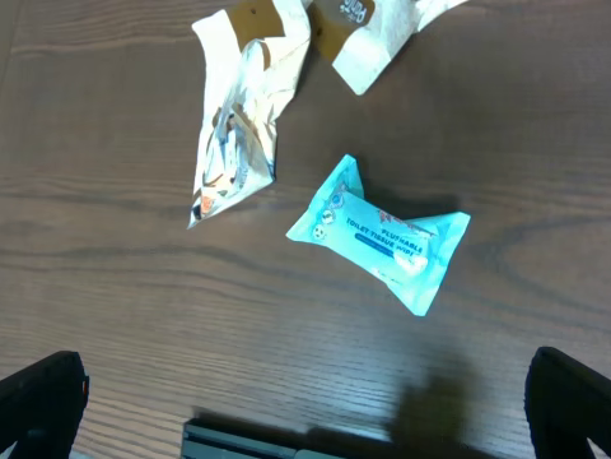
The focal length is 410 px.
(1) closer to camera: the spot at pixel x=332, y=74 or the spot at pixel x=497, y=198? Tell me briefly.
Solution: The spot at pixel x=497, y=198 is the nearer one.
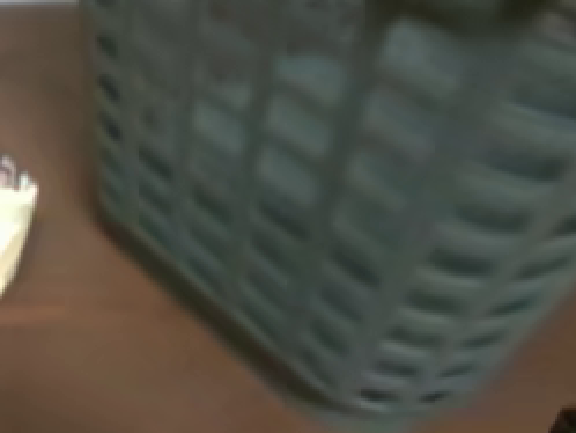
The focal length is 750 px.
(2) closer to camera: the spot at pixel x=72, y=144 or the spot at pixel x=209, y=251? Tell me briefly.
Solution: The spot at pixel x=209, y=251 is the nearer one.
